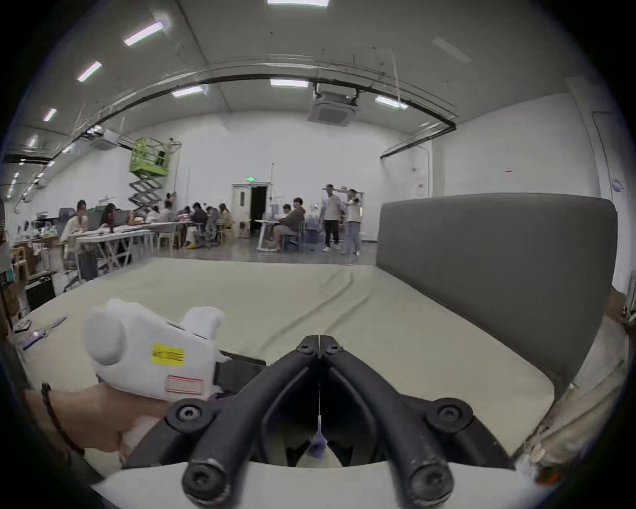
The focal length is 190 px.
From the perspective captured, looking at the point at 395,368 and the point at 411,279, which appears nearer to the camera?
the point at 395,368

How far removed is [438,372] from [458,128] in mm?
8655

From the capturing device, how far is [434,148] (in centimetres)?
593.8

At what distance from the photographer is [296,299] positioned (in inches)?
30.50

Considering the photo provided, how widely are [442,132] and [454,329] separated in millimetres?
5660

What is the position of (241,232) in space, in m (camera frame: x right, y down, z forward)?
(-2.852, -0.842, 6.606)

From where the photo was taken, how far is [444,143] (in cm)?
585.9

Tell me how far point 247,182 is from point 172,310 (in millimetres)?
6822

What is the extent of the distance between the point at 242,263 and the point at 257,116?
7.392 metres

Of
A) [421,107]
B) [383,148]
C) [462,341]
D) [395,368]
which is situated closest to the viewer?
[395,368]

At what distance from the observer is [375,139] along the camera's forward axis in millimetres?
6711

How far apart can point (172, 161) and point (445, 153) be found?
441.00 inches

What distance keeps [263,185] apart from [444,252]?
679.0 centimetres

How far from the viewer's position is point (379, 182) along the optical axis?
714.6 centimetres

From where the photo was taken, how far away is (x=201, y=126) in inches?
215.61

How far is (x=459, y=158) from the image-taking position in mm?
5208

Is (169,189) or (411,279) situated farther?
(169,189)

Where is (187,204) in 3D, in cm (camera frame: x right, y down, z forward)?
(-510.0, -195.7, 604.6)

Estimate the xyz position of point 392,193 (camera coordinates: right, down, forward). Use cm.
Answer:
(314.3, -259.3, 729.6)

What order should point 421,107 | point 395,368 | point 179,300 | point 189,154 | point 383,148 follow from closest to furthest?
point 395,368 → point 179,300 → point 421,107 → point 189,154 → point 383,148

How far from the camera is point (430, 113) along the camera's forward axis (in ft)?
10.028

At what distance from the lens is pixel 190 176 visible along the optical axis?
19.183 feet
